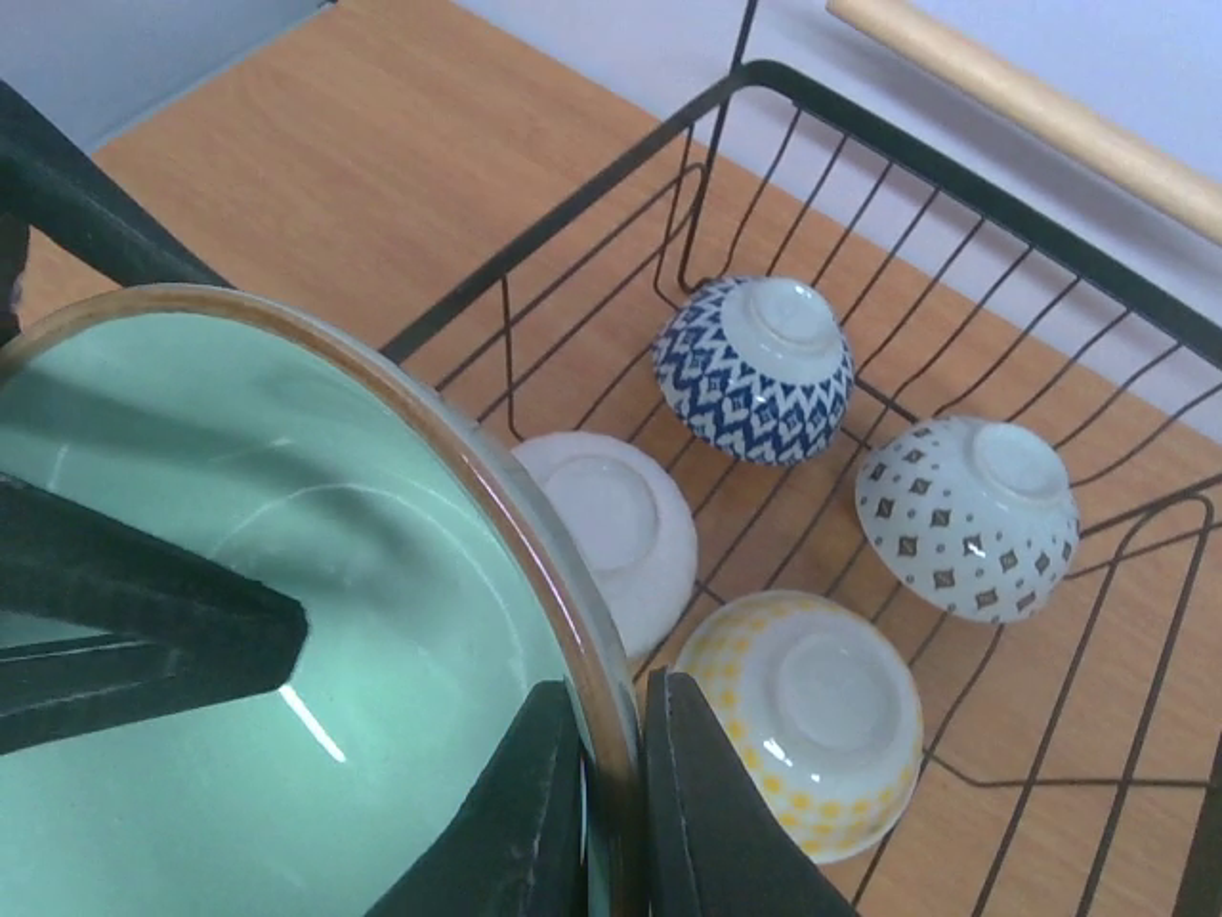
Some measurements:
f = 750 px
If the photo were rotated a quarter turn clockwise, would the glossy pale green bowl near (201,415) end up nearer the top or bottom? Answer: top
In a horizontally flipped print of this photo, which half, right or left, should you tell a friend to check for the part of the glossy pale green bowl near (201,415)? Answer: right
